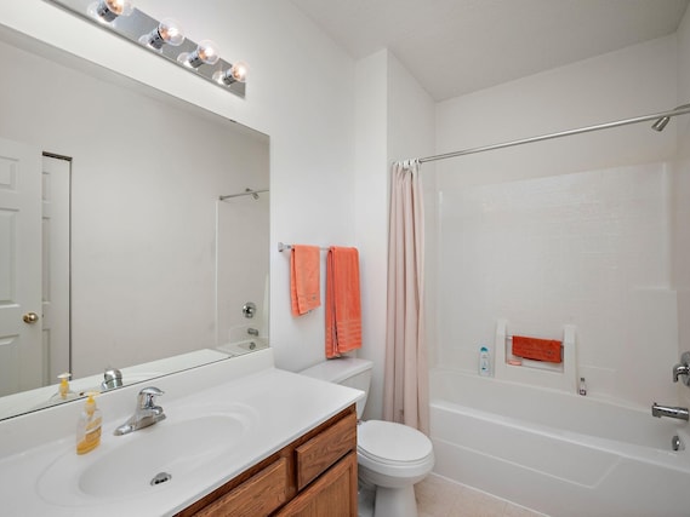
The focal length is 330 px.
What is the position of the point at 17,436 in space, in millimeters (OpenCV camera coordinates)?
(-851, 463, 870)

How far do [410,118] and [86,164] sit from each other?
2.03 metres

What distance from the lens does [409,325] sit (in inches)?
80.5

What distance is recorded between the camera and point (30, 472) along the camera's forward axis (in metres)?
0.80

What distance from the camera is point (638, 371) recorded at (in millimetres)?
2057

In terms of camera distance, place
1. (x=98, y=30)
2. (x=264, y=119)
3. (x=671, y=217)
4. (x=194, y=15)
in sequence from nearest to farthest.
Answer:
(x=98, y=30) < (x=194, y=15) < (x=264, y=119) < (x=671, y=217)

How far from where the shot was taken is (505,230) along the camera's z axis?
2531 mm

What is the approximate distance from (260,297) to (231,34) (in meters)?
1.19

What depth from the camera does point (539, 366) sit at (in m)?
2.34

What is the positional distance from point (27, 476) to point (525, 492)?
6.97 ft

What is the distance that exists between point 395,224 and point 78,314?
5.36ft

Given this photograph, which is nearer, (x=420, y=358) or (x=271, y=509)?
(x=271, y=509)

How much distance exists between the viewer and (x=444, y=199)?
2.78 meters

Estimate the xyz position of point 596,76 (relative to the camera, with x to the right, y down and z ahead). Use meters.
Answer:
(1.70, -1.23, 2.25)

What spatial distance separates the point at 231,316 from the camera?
1.47 m

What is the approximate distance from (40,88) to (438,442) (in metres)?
2.42

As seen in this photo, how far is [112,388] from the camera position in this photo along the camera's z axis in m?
1.07

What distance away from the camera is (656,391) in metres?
2.00

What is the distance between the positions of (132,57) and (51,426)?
3.90 ft

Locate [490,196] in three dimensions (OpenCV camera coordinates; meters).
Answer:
(1.13, -0.48, 2.59)

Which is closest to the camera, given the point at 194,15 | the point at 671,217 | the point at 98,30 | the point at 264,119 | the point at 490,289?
the point at 98,30

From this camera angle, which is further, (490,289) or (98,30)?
(490,289)
